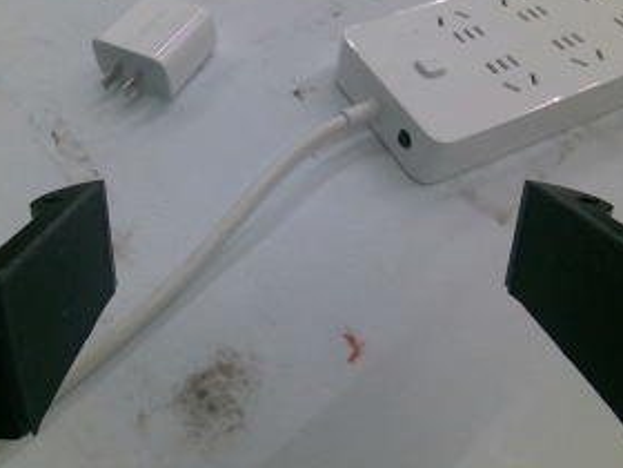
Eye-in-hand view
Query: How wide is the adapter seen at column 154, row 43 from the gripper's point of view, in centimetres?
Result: approx. 6.1 cm
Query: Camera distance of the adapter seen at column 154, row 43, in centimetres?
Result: approx. 24.3 cm
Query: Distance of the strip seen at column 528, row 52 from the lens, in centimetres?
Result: approx. 23.5 cm
